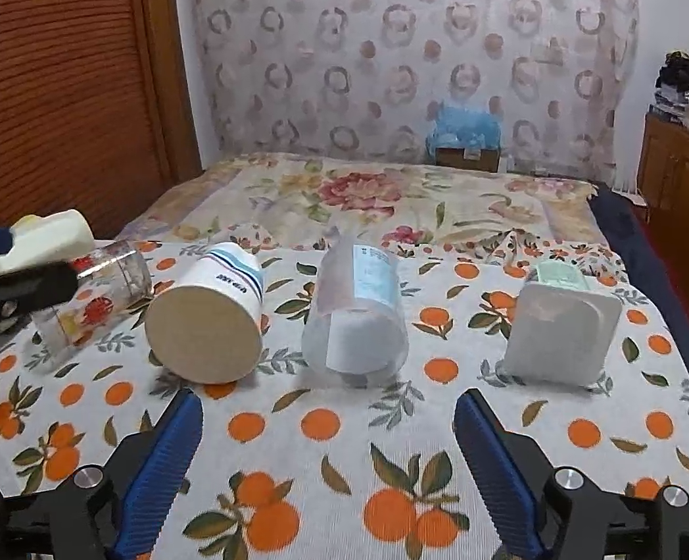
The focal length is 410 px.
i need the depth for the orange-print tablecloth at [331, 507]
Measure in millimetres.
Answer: 170 millimetres
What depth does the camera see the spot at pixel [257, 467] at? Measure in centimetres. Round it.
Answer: 19 centimetres
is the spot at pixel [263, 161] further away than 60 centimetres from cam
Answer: yes
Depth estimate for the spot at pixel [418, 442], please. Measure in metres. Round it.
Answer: 0.20 metres
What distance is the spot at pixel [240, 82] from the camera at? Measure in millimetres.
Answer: 2017 millimetres
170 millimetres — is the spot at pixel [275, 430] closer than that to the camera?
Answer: no
